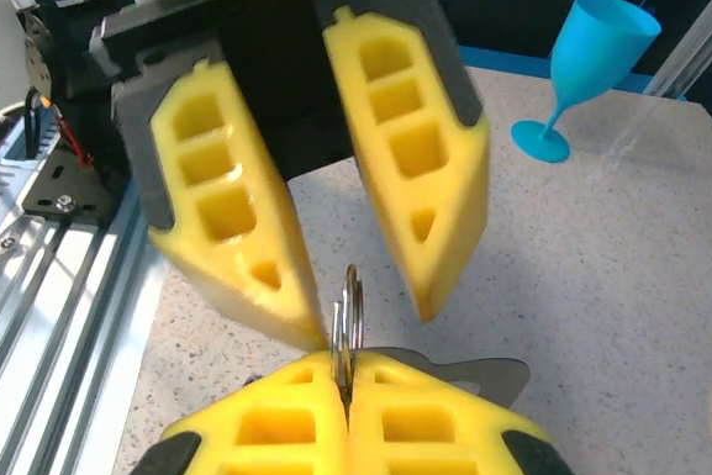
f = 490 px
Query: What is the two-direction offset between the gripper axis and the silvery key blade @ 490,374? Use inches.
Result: 4.3 in right / 8.1 in down
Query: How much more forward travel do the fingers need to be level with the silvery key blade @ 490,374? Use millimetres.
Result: 198 mm
